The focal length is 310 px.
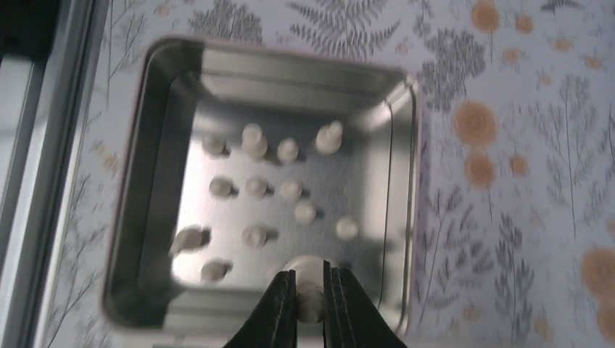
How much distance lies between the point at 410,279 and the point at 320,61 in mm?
156

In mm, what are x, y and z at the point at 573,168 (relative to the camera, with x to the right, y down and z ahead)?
(240, -7, 280)

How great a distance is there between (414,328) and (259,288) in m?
0.126

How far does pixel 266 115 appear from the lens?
9.74 inches

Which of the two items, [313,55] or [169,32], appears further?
[169,32]

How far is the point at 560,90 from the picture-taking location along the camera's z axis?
0.289m

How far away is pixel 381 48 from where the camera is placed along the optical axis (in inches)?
10.71

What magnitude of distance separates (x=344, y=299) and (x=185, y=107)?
21.4 centimetres

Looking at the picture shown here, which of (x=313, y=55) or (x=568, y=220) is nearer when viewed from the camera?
(x=313, y=55)

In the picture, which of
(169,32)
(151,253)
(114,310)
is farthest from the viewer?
(169,32)

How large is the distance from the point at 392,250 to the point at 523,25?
25.1 centimetres

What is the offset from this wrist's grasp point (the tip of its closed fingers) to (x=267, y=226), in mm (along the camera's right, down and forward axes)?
(-33, 4, 142)

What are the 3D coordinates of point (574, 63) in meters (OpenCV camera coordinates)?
(0.254, -0.108, 0.295)

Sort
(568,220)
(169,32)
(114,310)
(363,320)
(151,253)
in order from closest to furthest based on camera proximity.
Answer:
(363,320)
(114,310)
(151,253)
(169,32)
(568,220)

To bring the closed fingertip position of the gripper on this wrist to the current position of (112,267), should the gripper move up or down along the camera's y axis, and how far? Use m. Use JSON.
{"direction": "down", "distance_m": 0.019}

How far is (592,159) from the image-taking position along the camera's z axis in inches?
11.17

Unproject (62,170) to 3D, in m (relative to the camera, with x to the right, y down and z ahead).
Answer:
(-0.184, -0.005, 0.230)

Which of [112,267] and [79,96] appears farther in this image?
[79,96]

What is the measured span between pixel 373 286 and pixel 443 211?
0.283ft

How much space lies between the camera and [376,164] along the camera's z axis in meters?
0.254

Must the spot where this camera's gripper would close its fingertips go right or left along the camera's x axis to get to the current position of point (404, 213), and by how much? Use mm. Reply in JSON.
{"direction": "right", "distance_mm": 67}

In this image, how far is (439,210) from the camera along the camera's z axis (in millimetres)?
259

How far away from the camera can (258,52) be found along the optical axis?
208mm

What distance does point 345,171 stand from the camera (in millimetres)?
250

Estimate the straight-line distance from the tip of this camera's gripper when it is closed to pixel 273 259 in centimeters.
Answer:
14.6

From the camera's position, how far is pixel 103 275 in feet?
0.571

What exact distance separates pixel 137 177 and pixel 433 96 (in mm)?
242
